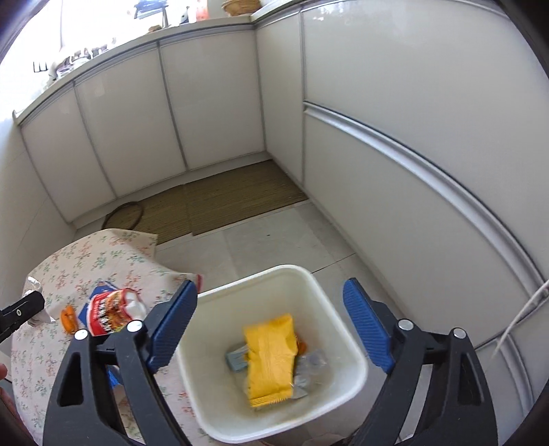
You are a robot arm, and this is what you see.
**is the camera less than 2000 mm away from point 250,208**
Yes.

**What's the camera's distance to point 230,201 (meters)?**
Around 0.871 m.

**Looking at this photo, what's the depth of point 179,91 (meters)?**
Around 0.673 m.

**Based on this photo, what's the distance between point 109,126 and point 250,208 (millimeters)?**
Around 722 mm.

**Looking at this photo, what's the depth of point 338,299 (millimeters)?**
Around 537 mm.

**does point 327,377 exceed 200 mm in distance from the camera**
Yes.

